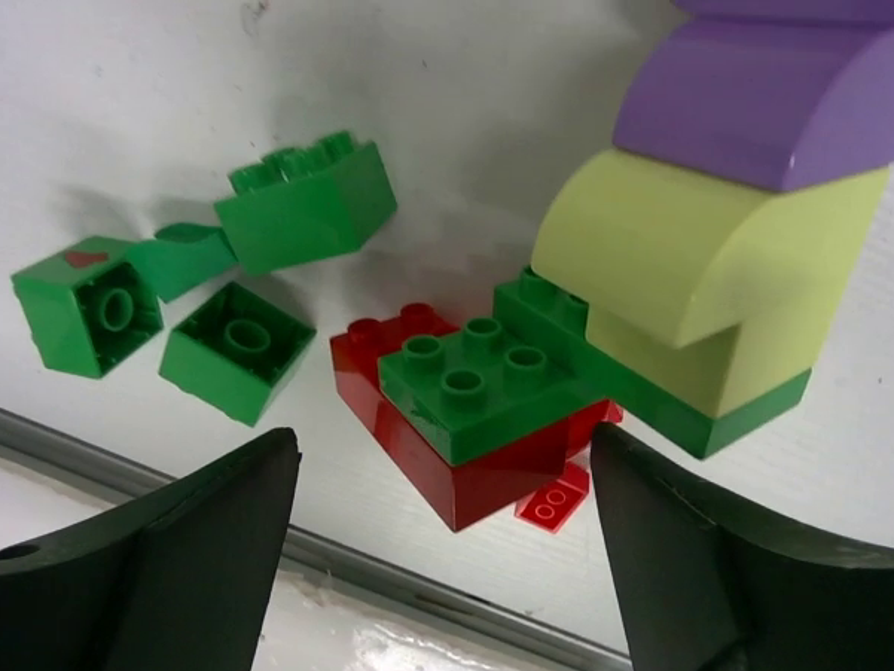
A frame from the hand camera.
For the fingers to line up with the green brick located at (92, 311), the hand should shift ten centimetres left.
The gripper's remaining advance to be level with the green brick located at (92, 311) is four centimetres.
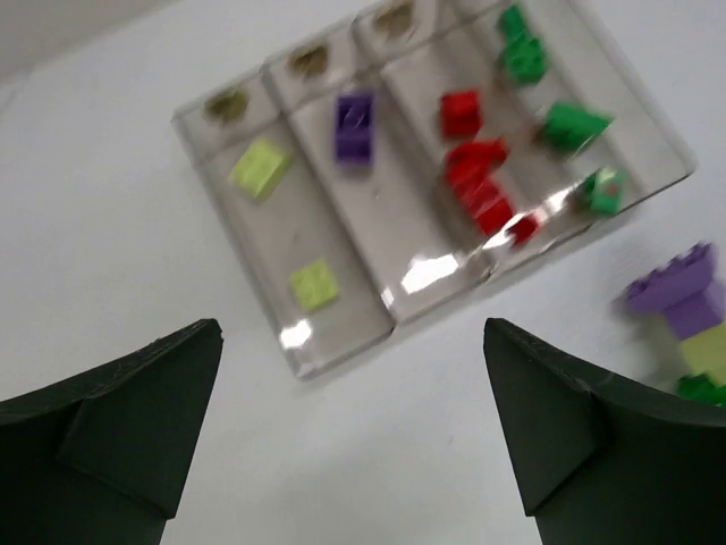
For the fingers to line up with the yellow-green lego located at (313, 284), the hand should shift four centimetres left.
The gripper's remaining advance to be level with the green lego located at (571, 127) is twenty-three centimetres.
